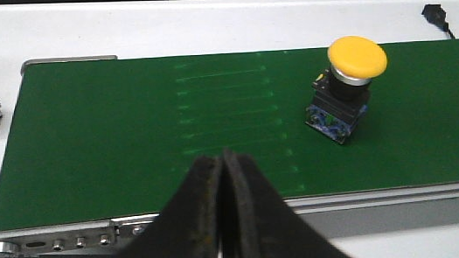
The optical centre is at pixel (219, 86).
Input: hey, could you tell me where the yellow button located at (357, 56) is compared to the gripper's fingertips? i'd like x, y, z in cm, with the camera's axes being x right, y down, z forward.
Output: (9.4, -5.3, 17.8)
